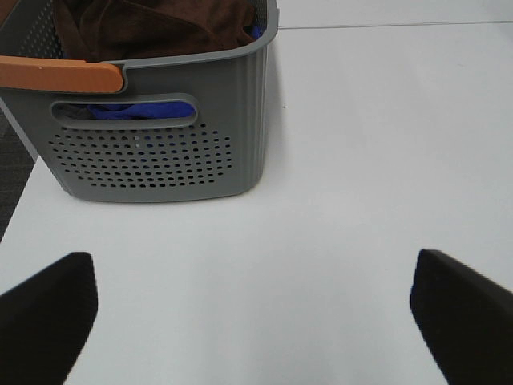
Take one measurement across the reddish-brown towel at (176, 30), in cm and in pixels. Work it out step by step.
Physical size: about 23.1 cm
Endpoints: (56, 30), (245, 30)
Size in pixels = 245 - 56 = 189 px
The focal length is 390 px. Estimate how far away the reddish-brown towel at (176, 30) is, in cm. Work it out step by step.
Distance = focal length * physical size / size in pixels = 390 * 23.1 / 189 = 47.7 cm
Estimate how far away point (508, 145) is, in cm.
50.1
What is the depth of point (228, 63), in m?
0.306
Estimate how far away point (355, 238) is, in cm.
41.5
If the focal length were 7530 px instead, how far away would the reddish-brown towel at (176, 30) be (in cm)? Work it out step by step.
Distance = focal length * physical size / size in pixels = 7530 * 23.1 / 189 = 920.3 cm
